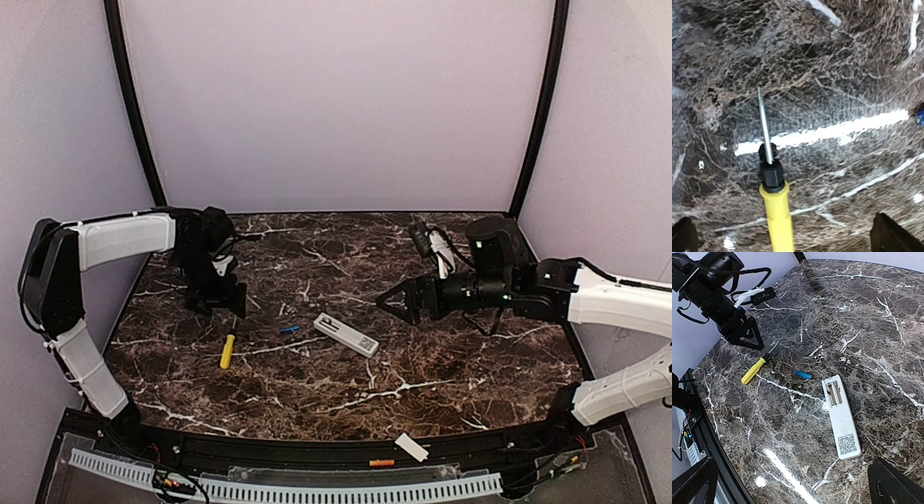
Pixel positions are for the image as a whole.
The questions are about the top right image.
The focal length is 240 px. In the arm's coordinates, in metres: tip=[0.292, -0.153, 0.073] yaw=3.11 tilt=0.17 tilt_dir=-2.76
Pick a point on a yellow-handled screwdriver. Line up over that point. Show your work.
Yellow-handled screwdriver: pixel (772, 200)
Spot straight below the gripper: (771, 170)
Gap right in the picture ≈ 0.000 m
Gap up in the picture ≈ -0.022 m
Picture right, in the arm's axes = (cos(yaw), sin(yaw)) = (cos(3.11), sin(3.11)) = (-1.000, 0.032)
Picture up, in the arm's axes = (-sin(yaw), cos(yaw)) = (-0.032, -1.000)
Move = gap right × picture right + gap up × picture up = 0.000 × (-1.000, 0.032) + (-0.022) × (-0.032, -1.000) = (0.001, 0.022) m
Target = tip + move = (0.292, -0.153) + (0.001, 0.022) = (0.293, -0.131) m
Distance to move = √(0.001² + 0.022²) = 0.022 m
Lined up already (within 0.02 m)? 0.022 ≥ 0.02, so no
